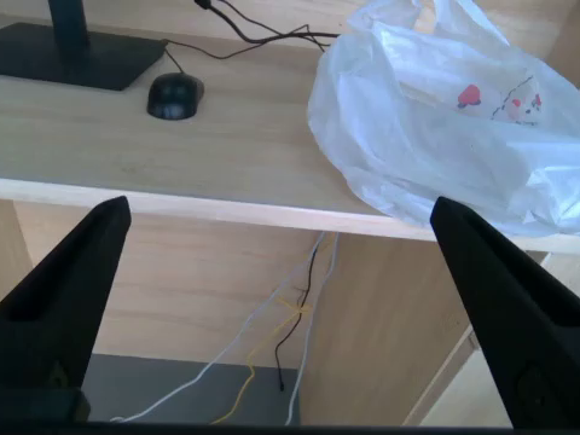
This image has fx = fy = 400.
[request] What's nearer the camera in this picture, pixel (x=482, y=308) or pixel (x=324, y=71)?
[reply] pixel (x=482, y=308)
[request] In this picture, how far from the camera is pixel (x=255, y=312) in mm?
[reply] 1056 mm
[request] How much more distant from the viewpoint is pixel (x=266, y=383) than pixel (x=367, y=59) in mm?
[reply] 812 mm
